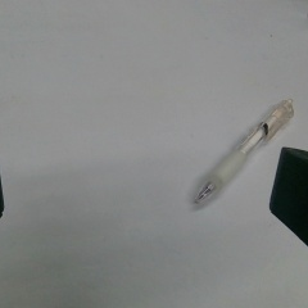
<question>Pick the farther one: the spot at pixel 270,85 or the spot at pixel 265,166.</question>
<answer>spot at pixel 270,85</answer>
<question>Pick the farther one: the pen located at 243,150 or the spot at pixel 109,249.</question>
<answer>pen located at 243,150</answer>
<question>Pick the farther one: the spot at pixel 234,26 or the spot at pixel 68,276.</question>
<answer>spot at pixel 234,26</answer>
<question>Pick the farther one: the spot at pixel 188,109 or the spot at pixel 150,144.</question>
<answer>spot at pixel 188,109</answer>
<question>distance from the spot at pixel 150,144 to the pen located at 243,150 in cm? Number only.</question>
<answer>7.2</answer>
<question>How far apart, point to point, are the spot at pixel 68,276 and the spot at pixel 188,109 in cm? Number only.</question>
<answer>15.3</answer>
